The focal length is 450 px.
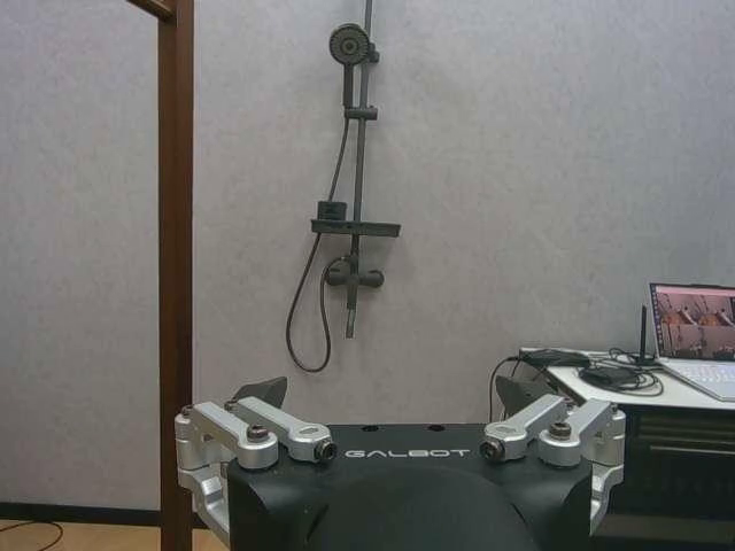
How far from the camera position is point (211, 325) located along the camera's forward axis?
62.67 inches

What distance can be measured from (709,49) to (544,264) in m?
0.874

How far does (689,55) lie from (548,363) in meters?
1.133

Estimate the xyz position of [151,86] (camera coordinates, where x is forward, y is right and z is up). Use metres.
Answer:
(1.473, -0.714, 0.641)

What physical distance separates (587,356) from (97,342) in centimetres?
165.7

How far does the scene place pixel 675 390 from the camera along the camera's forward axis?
3.709 ft

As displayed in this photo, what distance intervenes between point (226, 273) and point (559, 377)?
3.629 ft

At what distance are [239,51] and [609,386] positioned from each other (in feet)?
4.964

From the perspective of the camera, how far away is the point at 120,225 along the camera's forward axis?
1.564m

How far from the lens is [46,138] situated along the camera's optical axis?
153.9 centimetres

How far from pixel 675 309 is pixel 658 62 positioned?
81.9 centimetres

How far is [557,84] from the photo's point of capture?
58.99 inches

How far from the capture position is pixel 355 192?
148.4 cm

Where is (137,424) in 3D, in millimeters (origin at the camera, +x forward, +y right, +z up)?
(1630, -838, -513)

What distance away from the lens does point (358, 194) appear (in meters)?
1.484

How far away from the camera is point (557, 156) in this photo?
1.522 m

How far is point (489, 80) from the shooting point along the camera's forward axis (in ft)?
4.922

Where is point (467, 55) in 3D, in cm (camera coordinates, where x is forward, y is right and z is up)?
(149.3, 32.7, 75.2)
